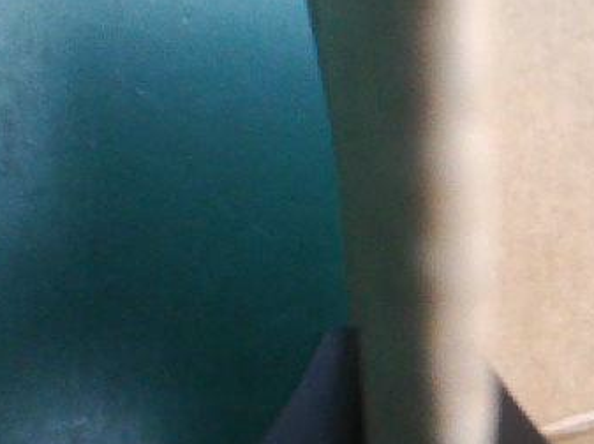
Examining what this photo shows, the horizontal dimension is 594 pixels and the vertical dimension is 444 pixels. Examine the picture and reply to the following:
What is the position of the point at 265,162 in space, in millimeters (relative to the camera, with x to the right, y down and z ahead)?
(-9, -17, 253)

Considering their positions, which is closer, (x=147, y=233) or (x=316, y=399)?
(x=316, y=399)

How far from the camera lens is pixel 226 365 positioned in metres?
0.250

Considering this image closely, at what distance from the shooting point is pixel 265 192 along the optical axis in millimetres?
253

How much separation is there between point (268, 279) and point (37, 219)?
6.3 centimetres

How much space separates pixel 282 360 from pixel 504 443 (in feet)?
0.564

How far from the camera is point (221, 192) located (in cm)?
25.0

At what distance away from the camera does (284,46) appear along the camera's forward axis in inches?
10.06

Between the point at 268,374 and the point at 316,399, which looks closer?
the point at 316,399

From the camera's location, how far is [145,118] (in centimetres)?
24.4

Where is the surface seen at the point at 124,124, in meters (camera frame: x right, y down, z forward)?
(-0.046, -0.027, 0.242)

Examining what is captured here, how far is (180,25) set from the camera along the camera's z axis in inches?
9.71

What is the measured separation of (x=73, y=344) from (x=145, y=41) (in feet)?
0.273

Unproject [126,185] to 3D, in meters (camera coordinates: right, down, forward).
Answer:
(-0.046, -0.010, 0.242)

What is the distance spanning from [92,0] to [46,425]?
0.366 feet

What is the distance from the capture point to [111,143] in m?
0.241

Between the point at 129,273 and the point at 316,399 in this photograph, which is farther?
the point at 129,273

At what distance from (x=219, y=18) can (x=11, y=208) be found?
0.076 meters

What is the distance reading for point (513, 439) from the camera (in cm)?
8.6

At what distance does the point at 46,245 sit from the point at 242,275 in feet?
0.170

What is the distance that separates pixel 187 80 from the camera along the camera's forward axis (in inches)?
9.73
